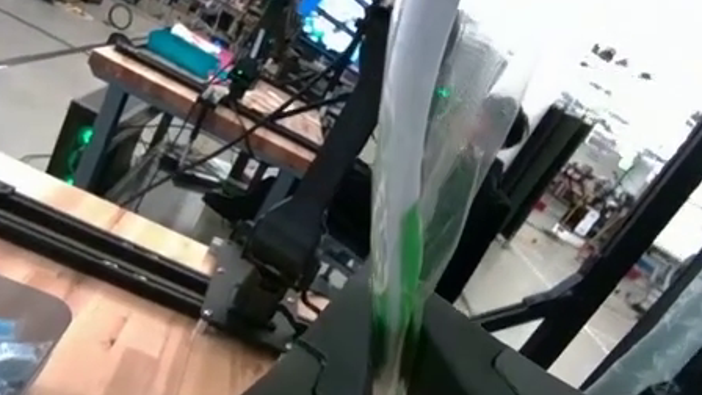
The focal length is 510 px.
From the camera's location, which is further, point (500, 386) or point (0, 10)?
point (0, 10)

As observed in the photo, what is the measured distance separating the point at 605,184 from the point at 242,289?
486.7 cm

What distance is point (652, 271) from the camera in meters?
4.65

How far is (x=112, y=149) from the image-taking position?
1.87 meters

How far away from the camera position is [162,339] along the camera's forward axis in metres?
0.54

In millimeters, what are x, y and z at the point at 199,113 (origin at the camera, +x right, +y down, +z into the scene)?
(-472, -260, 1575)

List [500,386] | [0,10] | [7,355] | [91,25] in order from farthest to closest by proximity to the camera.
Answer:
[91,25] → [0,10] → [7,355] → [500,386]

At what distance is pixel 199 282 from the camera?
65.0cm

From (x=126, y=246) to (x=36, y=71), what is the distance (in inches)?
144.12

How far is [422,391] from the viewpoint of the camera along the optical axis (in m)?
0.08

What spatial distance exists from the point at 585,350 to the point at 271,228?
3.65m

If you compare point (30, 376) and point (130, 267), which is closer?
point (30, 376)

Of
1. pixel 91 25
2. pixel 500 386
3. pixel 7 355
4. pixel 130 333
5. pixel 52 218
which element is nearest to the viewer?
pixel 500 386

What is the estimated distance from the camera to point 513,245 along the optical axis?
16.753ft

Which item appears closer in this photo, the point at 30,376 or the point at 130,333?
the point at 30,376

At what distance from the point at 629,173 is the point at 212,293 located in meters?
4.89

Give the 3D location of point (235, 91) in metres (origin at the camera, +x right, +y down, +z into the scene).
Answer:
(-0.391, -0.357, 1.723)

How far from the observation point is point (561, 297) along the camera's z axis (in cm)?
64.2

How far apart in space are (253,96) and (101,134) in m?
0.54

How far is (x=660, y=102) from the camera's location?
4.45 metres

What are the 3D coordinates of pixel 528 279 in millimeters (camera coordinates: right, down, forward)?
(1567, 730, 4506)

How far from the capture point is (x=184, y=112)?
1568 mm

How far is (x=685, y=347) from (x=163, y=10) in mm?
4803
